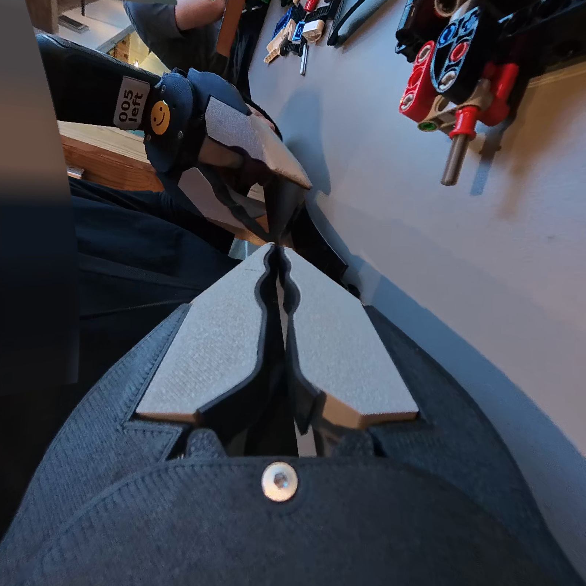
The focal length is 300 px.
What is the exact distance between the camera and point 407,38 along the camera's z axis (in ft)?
0.335

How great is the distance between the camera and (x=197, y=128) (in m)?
0.221

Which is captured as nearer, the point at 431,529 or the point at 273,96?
the point at 431,529

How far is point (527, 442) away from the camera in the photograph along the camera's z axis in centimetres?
8.1

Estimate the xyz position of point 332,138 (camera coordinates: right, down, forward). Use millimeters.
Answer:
(28, -113, 210)

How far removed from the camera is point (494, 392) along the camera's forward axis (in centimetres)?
8.9

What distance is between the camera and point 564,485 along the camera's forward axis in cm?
7.3

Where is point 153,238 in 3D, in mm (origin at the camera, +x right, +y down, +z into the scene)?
(-155, -61, 317)

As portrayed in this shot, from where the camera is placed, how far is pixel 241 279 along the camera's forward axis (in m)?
0.107

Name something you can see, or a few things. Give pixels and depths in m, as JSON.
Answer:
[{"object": "chassis", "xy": [461, 50], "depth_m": 0.087}, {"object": "dark panel", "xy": [321, 247], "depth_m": 0.177}]

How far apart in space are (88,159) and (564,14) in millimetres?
1040

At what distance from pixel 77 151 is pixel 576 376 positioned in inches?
42.34

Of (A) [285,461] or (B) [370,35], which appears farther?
(B) [370,35]

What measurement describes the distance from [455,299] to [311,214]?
0.445 ft

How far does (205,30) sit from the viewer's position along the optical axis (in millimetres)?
1110

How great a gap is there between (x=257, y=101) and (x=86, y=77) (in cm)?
36.5

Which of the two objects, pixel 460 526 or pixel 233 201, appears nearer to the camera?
pixel 460 526

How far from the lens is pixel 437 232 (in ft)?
0.383
